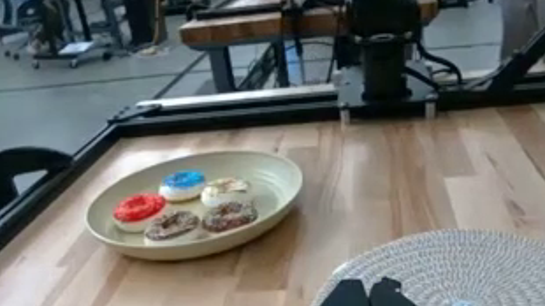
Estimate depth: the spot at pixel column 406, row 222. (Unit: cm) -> ~48.5 cm
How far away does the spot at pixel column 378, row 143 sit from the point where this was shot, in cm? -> ~66.7 cm
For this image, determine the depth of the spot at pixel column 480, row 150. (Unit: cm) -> ~60.7 cm
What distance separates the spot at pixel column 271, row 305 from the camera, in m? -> ~0.403 m
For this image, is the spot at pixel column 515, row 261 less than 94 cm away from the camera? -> yes
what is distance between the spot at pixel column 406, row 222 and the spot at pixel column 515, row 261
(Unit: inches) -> ~4.3 in
